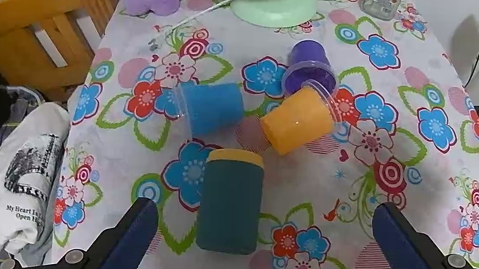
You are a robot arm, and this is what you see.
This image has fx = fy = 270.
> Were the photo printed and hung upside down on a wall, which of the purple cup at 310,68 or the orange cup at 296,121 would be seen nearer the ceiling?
The orange cup
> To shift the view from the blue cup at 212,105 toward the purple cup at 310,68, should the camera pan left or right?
Right
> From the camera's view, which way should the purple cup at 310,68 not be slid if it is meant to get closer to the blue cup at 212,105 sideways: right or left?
Right
